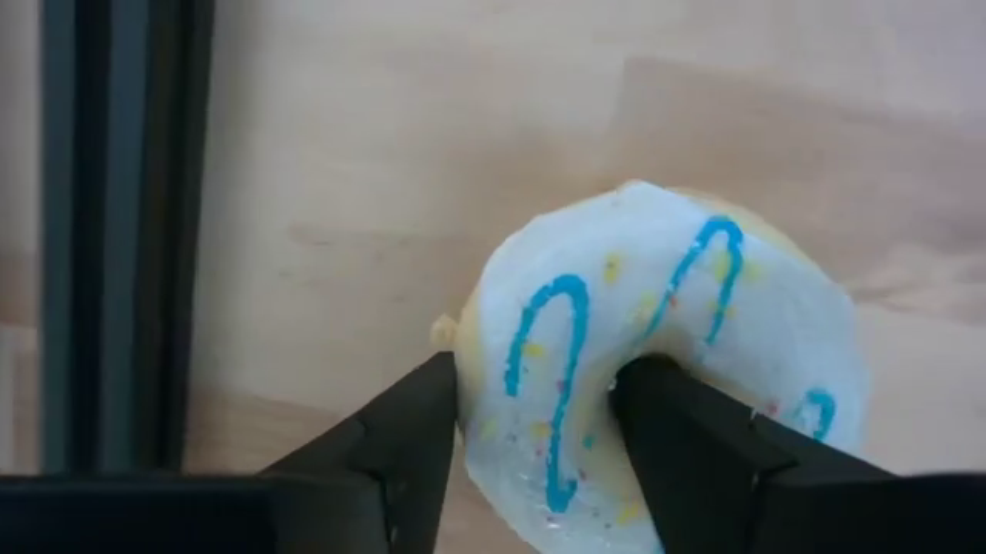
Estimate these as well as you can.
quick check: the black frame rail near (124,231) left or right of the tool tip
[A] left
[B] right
[A] left
